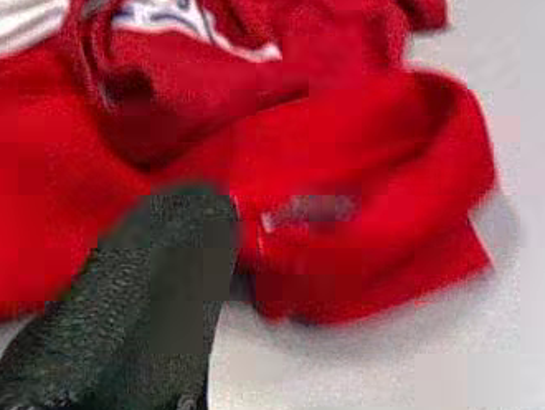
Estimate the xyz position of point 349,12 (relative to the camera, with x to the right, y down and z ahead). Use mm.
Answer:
(46, -115, 393)

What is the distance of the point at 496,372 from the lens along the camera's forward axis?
7.67 inches

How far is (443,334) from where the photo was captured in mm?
207

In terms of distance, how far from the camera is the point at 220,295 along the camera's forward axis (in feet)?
0.31

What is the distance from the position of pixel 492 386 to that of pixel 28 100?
0.667 ft

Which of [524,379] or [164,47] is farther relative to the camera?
[164,47]

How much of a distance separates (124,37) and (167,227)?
0.796 ft

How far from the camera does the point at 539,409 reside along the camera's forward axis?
18.5 cm

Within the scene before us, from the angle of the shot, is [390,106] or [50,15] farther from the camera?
[50,15]

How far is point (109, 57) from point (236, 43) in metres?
0.09

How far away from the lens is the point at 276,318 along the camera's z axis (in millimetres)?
215

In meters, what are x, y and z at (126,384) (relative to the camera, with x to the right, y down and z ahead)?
(-0.013, 0.017, 0.066)

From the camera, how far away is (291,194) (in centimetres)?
22.1

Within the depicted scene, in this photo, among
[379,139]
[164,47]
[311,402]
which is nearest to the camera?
[311,402]

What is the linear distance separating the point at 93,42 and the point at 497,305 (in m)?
0.20

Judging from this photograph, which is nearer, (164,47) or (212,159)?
(212,159)

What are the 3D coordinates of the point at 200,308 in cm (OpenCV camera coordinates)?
(-0.9, 1.3, 8.6)

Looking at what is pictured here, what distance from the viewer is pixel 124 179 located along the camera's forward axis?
0.23 metres

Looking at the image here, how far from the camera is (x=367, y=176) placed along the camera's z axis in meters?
0.23

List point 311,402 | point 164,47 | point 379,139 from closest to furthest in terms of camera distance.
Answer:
point 311,402 < point 379,139 < point 164,47

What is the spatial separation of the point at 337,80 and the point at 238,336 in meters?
0.15

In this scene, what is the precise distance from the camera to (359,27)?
0.39 m

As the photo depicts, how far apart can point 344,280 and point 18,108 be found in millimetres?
139
